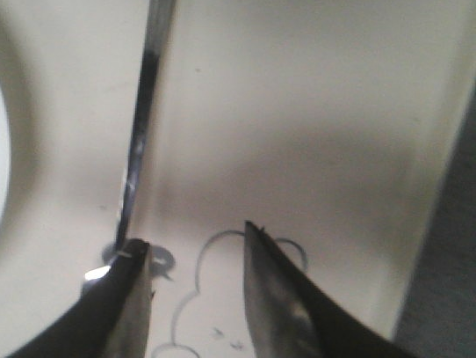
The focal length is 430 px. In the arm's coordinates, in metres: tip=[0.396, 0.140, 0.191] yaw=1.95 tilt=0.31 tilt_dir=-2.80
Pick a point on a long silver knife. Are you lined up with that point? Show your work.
Long silver knife: pixel (155, 37)
Going straight down, the gripper lands at: (200, 218)
Gap right in the picture ≈ -0.016 m
Gap up in the picture ≈ 0.075 m
Picture right, in the arm's axes = (cos(yaw), sin(yaw)) = (cos(1.95), sin(1.95)) = (-0.370, 0.929)
Picture up, in the arm's axes = (-sin(yaw), cos(yaw)) = (-0.929, -0.370)
Move = gap right · picture right + gap up · picture up = -0.016 · (-0.370, 0.929) + 0.075 · (-0.929, -0.370) = (-0.064, -0.043) m
Goal = tip + move = (0.396, 0.140) + (-0.064, -0.043) = (0.332, 0.097) m
Length of the move = √((-0.064)² + (-0.043)²) = 0.077 m
Lined up (within 0.02 m)? 0.077 ≥ 0.02, so no
